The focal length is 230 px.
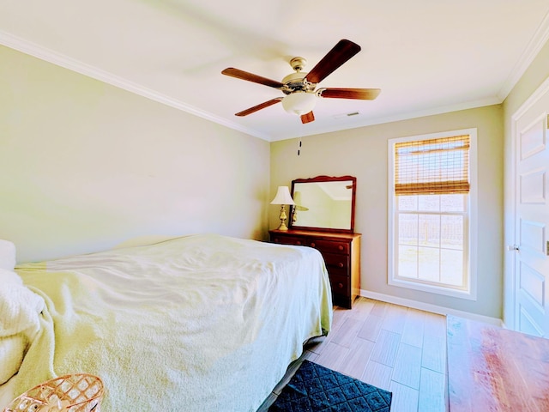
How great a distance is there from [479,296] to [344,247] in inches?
58.9

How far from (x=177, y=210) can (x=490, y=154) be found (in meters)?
3.50

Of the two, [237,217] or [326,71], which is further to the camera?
[237,217]

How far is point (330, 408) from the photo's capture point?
4.88 feet

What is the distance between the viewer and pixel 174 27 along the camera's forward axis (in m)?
1.50

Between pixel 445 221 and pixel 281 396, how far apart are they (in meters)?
2.57

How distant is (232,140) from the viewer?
11.0 ft

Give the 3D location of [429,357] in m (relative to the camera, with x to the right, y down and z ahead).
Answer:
(1.33, 1.30, 1.97)

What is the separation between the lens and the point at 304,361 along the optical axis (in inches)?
75.3

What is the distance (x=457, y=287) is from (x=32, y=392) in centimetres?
347

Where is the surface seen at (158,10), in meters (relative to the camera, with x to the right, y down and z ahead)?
(-0.69, -1.16, 1.37)

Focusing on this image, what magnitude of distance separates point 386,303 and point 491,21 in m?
2.88

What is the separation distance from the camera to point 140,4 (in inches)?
52.3

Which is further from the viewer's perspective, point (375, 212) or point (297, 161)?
point (297, 161)

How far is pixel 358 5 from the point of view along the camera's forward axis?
4.29ft

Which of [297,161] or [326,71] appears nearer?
[326,71]

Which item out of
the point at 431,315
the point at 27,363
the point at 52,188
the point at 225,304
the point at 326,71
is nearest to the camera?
the point at 27,363

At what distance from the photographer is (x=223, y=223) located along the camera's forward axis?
3246 mm

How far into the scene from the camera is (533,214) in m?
1.72

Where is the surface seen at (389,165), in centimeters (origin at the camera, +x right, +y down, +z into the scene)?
(150, -53, 300)

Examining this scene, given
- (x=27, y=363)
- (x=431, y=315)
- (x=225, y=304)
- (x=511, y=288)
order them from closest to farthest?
(x=27, y=363)
(x=225, y=304)
(x=511, y=288)
(x=431, y=315)

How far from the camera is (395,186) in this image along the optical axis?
3010 mm

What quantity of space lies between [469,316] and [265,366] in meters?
2.54
